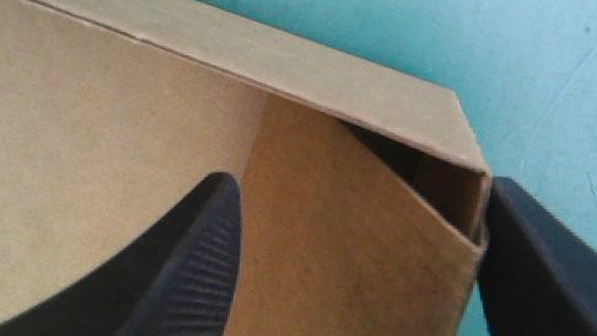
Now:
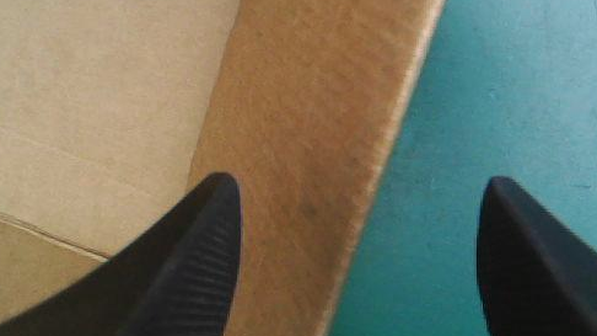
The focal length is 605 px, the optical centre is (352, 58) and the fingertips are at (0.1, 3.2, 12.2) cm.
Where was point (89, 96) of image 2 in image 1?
[67, 274]
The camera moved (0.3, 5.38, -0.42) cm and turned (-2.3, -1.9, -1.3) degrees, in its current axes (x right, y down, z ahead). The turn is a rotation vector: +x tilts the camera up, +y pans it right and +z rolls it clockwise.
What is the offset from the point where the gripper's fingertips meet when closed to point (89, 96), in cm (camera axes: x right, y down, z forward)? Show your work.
In image 1: (67, 274)
Lens distortion: small
Corrected for the turn = (67, 274) rotated by (2.3, 1.9, 1.3) degrees = (90, 238)
Parallax in y = 238 - 96 = 142 px
Pixels from centre = 238 - 58 = 180 px
Depth = (focal length · move down - pixels from centre · move ahead) / parallax = (605 · 5.38 - 180 · (-0.42)) / 142 = (3254.9 - (-75.6)) / 142 = 3330.5 / 142 = 23.5 cm
Right of the camera = (x - centre x) · depth / focal length = (89 - 352) · 23.5 / 605 = -10.2 cm
Down from the camera = (y - centre y) · depth / focal length = (96 - 58) · 23.5 / 605 = 1.5 cm
Offset = (right, down, depth) - fingertips = (-10.2, 1.5, 23.5) - (0.1, 3.2, 12.2) = (-10.3, -1.7, 11.3) cm
Would the fingertips close on that exact spot? no
